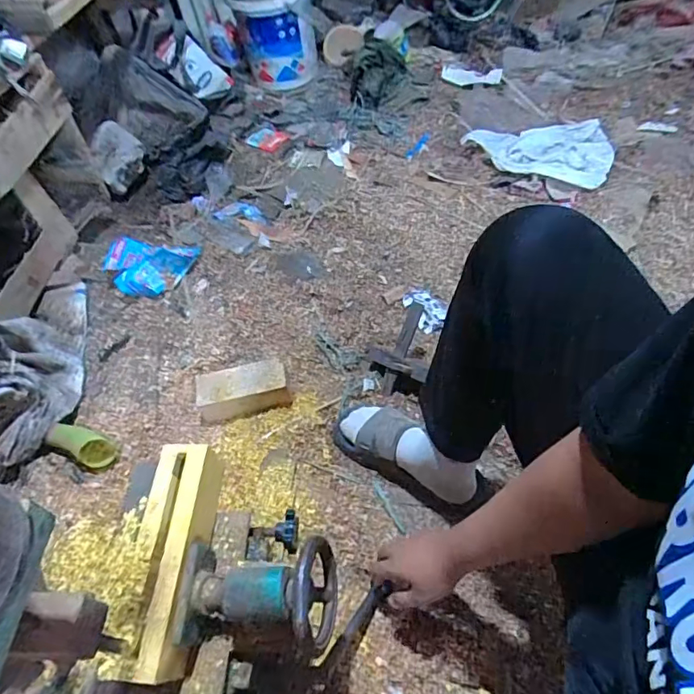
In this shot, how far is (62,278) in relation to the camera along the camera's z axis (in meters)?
1.182

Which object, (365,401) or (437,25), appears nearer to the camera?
(365,401)

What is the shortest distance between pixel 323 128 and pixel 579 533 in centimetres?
153.3

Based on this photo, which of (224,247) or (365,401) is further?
(224,247)

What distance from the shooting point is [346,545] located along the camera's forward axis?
0.775 m

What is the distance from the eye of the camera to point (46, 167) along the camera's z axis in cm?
122.4

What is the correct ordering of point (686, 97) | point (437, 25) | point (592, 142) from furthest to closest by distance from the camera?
point (437, 25) → point (686, 97) → point (592, 142)

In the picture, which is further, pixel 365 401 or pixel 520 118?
pixel 520 118

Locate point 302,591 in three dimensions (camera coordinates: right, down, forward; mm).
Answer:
(-45, 247, 493)

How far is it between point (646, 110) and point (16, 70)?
1.804m

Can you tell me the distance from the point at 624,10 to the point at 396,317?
6.909 ft

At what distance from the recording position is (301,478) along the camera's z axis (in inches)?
33.35

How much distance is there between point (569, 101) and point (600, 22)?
0.816 m

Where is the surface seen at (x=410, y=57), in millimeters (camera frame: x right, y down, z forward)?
(238, -1080, 1850)

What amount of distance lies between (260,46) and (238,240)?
0.820m

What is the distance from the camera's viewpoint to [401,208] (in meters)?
1.381

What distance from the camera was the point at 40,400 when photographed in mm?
932

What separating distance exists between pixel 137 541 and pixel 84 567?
17.6 cm

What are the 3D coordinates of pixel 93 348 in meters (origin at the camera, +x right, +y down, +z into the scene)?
(-0.568, 0.004, 1.103)

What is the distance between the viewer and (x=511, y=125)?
156.3 cm

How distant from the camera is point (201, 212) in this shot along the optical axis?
147.7cm

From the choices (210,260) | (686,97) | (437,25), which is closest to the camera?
(210,260)

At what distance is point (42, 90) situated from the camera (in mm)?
1042
